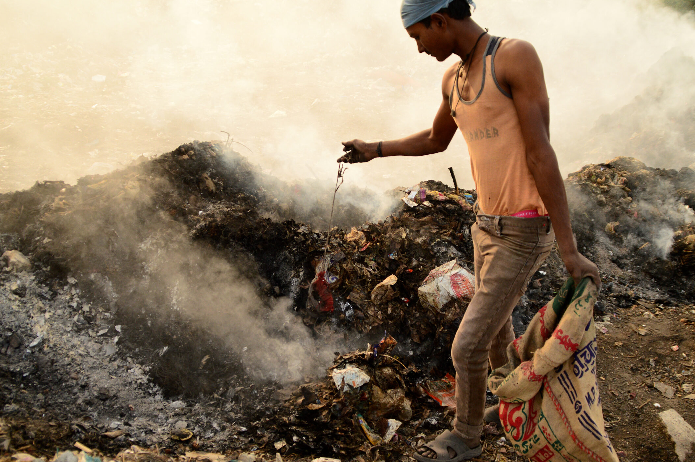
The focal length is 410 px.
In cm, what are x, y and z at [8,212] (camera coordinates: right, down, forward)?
(-259, -14, 325)

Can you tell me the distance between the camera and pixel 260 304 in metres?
3.31

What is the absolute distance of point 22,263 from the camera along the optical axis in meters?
2.99

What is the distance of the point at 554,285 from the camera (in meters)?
3.95

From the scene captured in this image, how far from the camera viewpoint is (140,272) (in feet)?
10.5

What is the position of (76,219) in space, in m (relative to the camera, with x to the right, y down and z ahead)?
(-2.09, -0.09, 3.27)

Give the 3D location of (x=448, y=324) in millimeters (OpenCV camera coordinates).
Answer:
(766, 702, 3066)

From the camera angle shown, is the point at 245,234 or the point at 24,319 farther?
the point at 245,234

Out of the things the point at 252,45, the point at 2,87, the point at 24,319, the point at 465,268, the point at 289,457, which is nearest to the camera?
the point at 289,457

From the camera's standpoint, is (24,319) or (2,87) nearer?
(24,319)

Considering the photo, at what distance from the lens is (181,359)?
293 cm

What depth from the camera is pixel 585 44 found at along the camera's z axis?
1398cm

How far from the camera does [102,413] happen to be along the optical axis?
250 centimetres

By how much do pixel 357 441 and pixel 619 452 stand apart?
1463mm

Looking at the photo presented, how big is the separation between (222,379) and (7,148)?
713cm

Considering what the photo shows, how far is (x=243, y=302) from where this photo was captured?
3.26 m

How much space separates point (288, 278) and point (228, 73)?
33.3ft

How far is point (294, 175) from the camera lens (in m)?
6.54

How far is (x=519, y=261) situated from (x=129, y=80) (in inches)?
461

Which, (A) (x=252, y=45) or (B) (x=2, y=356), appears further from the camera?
(A) (x=252, y=45)

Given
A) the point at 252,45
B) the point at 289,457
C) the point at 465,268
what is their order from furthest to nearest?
the point at 252,45
the point at 465,268
the point at 289,457

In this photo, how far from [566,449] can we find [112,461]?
193cm

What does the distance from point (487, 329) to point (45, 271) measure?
305cm
